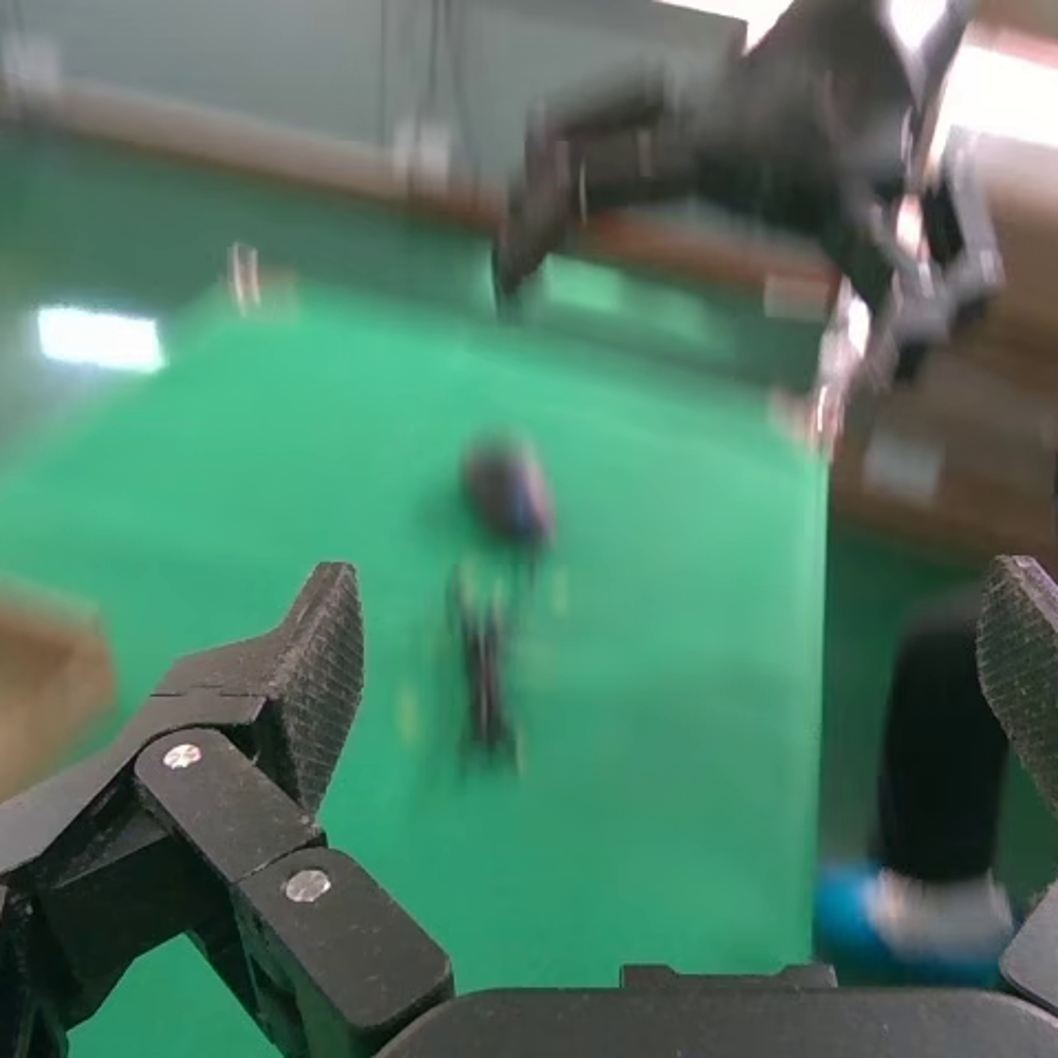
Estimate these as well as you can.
1. Quick one: depth of the mouse located at column 503, row 479 (cm)?
52.9 cm
2. Can you tell whether the mouse located at column 503, row 479 is broader than 9 cm? Return a boolean.
false
